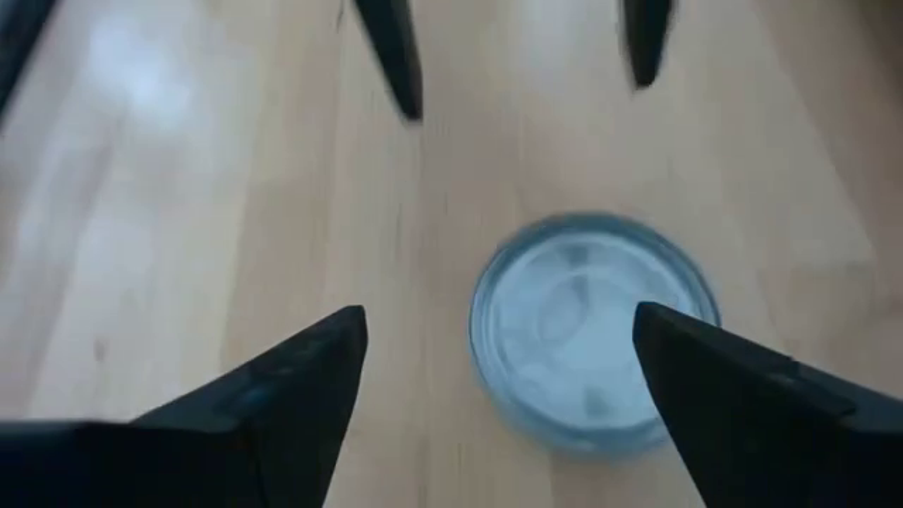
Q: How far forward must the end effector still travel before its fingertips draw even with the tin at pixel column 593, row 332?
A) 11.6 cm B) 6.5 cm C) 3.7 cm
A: B
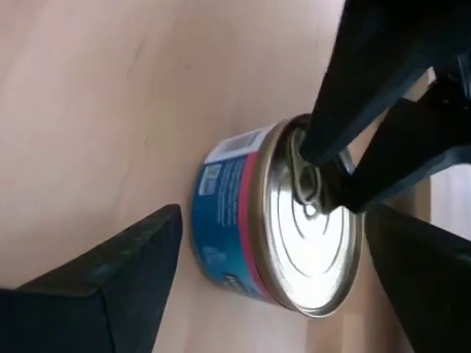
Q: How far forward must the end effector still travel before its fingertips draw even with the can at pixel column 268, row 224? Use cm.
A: 1.0 cm
